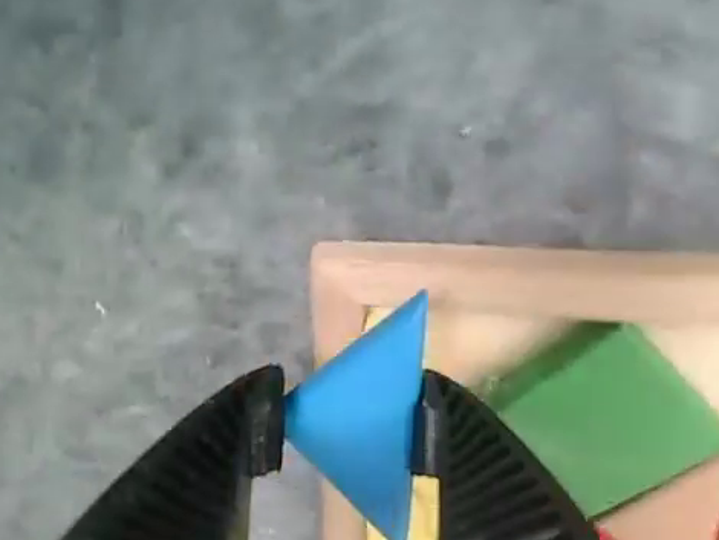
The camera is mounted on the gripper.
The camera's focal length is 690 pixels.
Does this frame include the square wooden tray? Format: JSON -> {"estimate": true}
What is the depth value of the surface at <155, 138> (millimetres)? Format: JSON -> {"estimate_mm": 133}
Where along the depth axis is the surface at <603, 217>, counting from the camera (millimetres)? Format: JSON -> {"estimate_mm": 128}
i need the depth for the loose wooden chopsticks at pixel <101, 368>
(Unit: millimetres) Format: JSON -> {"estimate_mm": null}
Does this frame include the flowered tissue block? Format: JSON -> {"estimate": false}
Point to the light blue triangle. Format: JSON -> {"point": [366, 430]}
